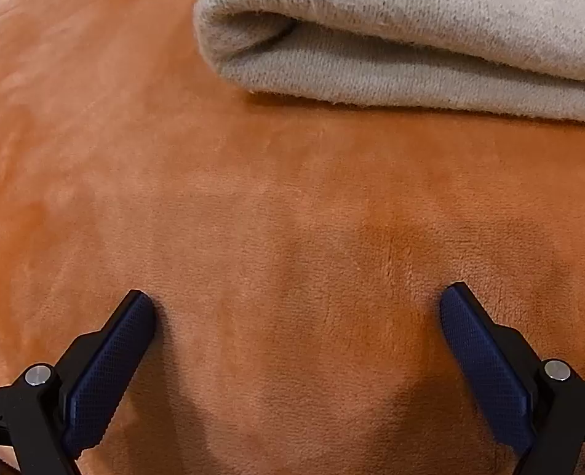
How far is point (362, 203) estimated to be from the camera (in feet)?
0.397

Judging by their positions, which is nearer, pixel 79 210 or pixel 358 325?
pixel 358 325

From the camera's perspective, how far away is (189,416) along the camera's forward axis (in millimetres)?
97

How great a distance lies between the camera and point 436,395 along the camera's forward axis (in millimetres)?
94

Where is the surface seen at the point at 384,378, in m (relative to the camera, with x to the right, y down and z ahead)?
(0.025, 0.039, 0.098)

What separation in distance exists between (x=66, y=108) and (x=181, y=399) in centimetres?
14.7

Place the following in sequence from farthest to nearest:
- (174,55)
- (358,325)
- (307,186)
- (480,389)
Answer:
(174,55)
(307,186)
(358,325)
(480,389)

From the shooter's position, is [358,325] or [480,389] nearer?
[480,389]

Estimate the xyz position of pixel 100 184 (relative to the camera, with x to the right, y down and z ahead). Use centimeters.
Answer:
(-7.4, -1.9, 13.3)

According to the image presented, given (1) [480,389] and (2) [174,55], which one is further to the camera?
(2) [174,55]

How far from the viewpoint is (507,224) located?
0.112 metres

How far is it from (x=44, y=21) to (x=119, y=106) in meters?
0.166

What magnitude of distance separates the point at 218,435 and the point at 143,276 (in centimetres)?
5.5

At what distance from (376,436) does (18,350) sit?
0.395ft

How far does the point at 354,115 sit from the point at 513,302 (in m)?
0.088

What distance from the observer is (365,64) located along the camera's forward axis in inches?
4.91

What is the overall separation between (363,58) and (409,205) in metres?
0.055

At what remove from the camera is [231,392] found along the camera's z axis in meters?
0.099

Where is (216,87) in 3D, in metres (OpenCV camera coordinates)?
(-0.033, -0.064, 0.152)

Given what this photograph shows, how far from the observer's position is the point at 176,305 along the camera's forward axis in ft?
0.365

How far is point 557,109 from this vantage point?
0.121 meters

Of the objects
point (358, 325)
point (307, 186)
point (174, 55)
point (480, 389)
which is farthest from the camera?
point (174, 55)

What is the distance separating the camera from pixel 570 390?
60 mm
